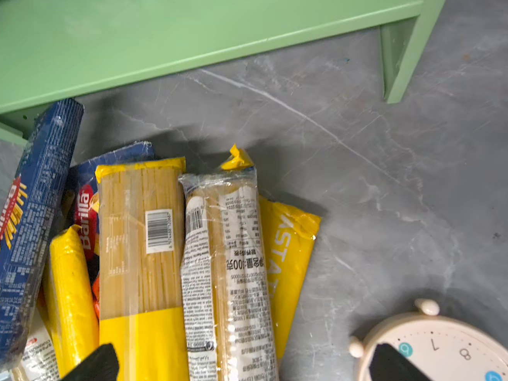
Suppose the clock gets nudged to the left in the picture; would it end up more centred?

yes

If the gripper visits the clock and then comes home, is the outward part of the trip rightward as seen from the wrist camera?

yes

